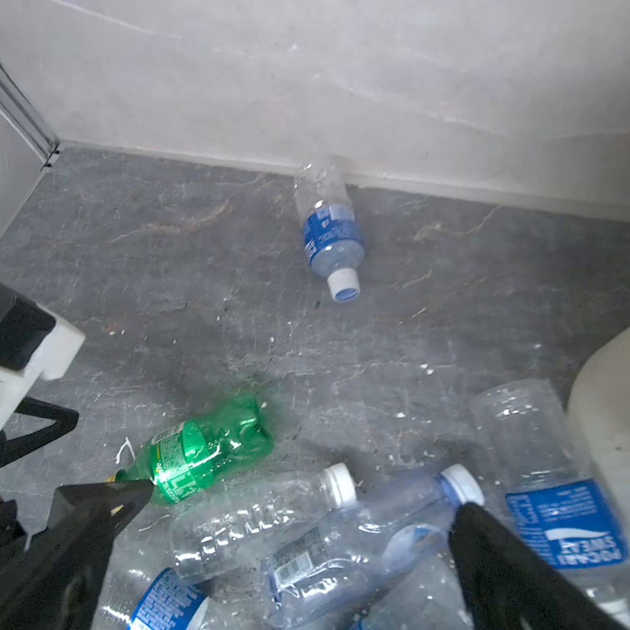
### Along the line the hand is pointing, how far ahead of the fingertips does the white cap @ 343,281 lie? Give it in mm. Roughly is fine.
278 mm

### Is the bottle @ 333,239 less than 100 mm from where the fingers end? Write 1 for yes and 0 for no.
0

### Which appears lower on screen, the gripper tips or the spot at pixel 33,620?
The spot at pixel 33,620

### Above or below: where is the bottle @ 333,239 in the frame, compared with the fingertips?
Above

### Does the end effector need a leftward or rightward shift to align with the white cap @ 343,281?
Right

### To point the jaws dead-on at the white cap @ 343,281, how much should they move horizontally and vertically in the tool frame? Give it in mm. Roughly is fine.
68 mm to the right; 47 mm down

